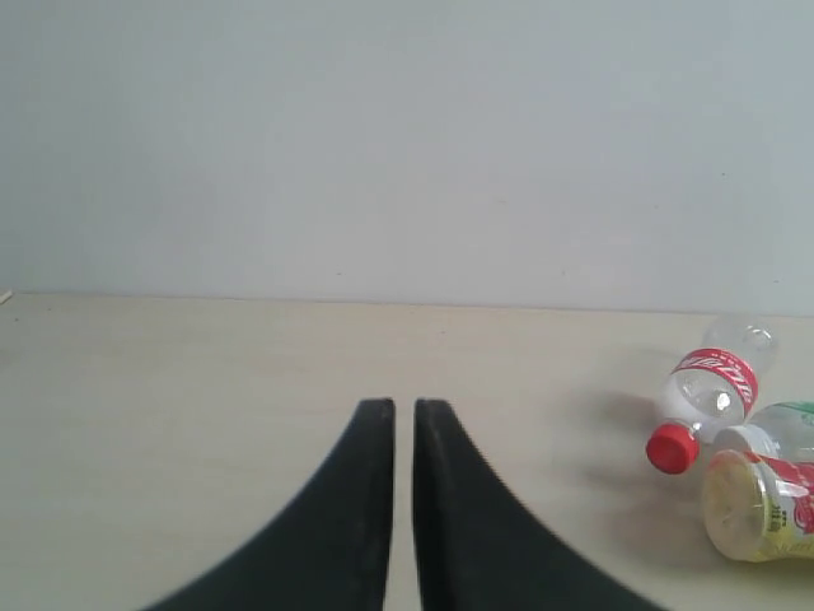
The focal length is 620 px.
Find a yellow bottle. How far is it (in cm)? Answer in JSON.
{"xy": [756, 497], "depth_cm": 34.9}
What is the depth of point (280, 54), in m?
0.574
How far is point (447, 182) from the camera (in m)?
0.637
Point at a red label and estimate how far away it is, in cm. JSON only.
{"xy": [716, 362], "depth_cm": 48.6}
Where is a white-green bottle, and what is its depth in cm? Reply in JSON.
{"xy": [779, 432], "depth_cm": 39.6}
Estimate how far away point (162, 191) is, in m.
0.639
